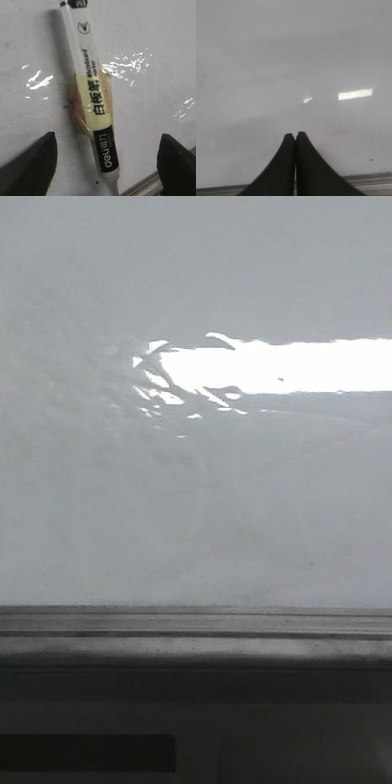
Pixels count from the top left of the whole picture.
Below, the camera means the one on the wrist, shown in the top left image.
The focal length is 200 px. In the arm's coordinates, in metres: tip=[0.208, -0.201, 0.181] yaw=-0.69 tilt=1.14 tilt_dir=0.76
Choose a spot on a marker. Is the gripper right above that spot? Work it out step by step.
Marker: at (93, 90)
Where the gripper would land: (93, 172)
Gap right in the picture ≈ -0.017 m
Gap up in the picture ≈ 0.020 m
Picture right, in the arm's axes = (cos(yaw), sin(yaw)) = (cos(-0.69), sin(-0.69)) = (0.771, -0.637)
Picture up, in the arm's axes = (-sin(yaw), cos(yaw)) = (0.637, 0.771)
Move = gap right × picture right + gap up × picture up = -0.017 × (0.771, -0.637) + 0.020 × (0.637, 0.771) = (0.000, 0.026) m
Goal = tip + move = (0.208, -0.201) + (0.000, 0.026) = (0.208, -0.175) m
Length of the move = √(0.000² + 0.026²) = 0.026 m
Lined up (within 0.02 m)? 0.026 ≥ 0.02, so no
